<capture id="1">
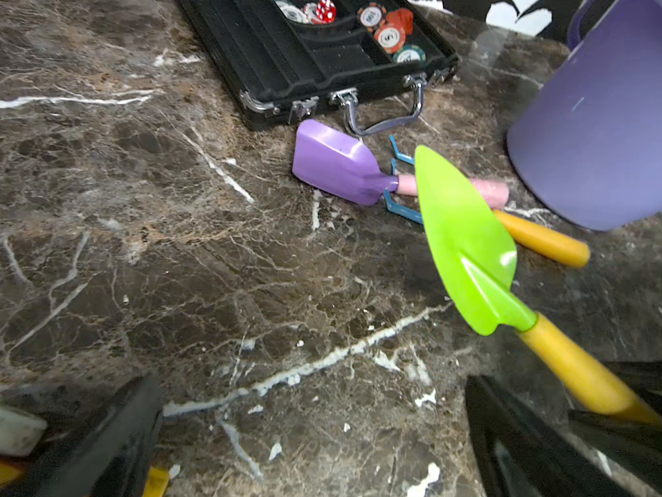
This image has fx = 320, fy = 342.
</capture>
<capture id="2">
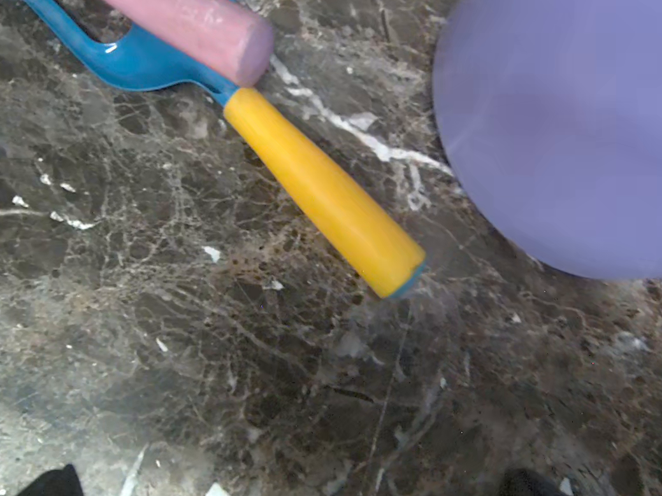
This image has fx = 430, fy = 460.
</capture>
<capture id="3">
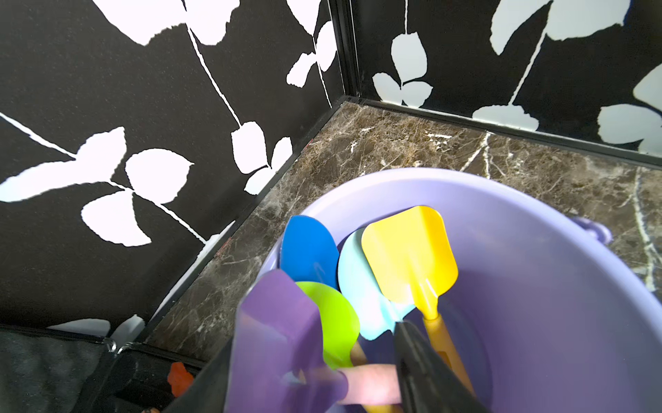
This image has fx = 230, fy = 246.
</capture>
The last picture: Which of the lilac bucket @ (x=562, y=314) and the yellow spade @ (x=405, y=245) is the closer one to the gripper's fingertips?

the yellow spade

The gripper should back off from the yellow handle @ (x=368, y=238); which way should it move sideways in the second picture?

left

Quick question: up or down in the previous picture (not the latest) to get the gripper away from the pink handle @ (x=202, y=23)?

down

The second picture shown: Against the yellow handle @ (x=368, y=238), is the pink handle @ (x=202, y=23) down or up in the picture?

up

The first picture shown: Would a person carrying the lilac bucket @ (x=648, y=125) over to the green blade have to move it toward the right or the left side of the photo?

left

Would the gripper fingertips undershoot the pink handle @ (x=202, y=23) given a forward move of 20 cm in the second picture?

no

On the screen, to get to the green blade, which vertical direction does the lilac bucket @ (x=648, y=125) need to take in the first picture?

down

